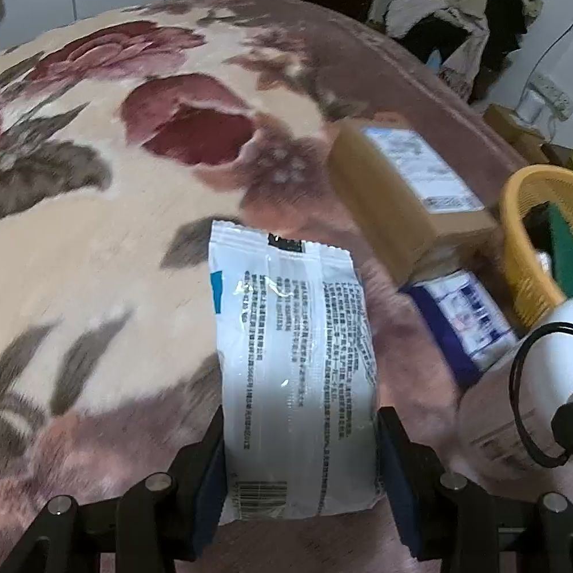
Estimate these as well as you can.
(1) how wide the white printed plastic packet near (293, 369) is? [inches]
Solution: Approximately 1.9 in.
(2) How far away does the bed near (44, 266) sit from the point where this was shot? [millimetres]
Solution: Approximately 263 mm.
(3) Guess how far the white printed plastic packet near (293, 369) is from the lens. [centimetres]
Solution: Approximately 10.1 cm.
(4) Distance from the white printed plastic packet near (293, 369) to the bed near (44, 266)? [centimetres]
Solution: Approximately 30.6 cm.
